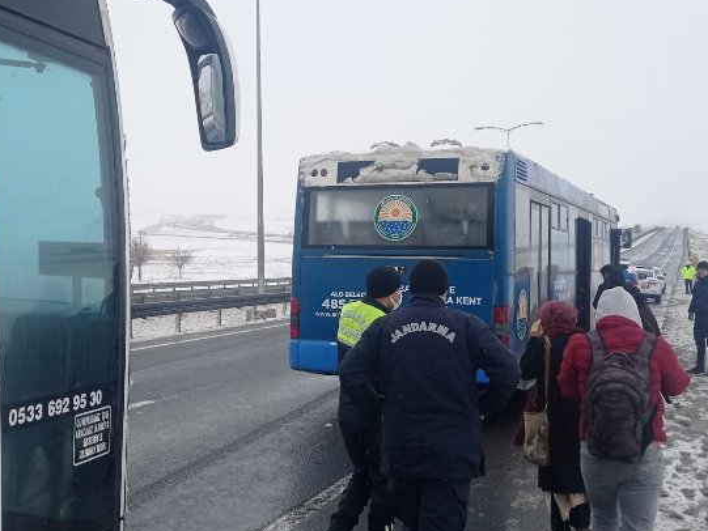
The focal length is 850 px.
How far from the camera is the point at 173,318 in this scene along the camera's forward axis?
75.5 ft

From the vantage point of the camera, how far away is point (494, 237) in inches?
381

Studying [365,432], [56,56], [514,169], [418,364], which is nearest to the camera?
[56,56]

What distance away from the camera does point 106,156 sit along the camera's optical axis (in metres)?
3.02

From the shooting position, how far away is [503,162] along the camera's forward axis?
9.79 meters

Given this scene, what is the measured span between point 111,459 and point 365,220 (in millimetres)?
7463

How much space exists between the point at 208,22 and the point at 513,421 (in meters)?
8.36

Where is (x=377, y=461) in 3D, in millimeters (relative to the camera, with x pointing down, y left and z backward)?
(1226, -147, -5315)

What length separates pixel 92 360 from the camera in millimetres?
2929

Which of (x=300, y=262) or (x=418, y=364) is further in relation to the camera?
(x=300, y=262)

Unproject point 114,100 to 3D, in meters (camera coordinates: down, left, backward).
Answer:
(-0.61, 0.88, -3.10)

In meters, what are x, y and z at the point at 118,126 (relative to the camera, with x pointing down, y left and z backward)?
(-0.51, 0.87, -3.11)

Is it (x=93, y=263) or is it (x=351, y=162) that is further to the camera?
(x=351, y=162)

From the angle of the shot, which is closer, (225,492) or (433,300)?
(433,300)

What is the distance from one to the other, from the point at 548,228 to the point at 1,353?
34.1 feet

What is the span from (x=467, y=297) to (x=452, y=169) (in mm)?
1510

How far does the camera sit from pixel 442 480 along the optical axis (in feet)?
14.6

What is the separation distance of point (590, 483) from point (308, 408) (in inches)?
260

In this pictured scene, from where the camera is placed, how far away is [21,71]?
266 centimetres

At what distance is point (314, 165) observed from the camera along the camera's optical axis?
10543 millimetres

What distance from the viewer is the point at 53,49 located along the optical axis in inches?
110

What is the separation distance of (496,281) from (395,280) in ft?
13.7

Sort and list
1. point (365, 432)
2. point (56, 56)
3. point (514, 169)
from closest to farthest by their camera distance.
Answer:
1. point (56, 56)
2. point (365, 432)
3. point (514, 169)
